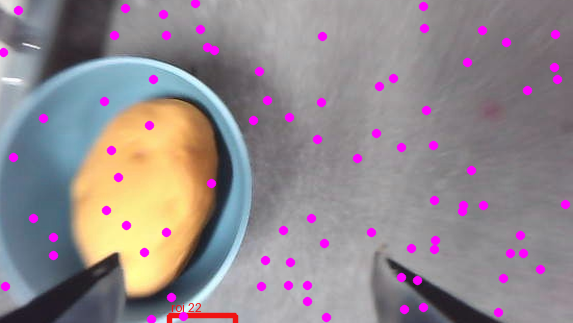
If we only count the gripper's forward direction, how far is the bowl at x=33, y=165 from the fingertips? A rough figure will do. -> Approx. 10 centimeters
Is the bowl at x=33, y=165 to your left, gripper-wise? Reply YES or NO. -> YES
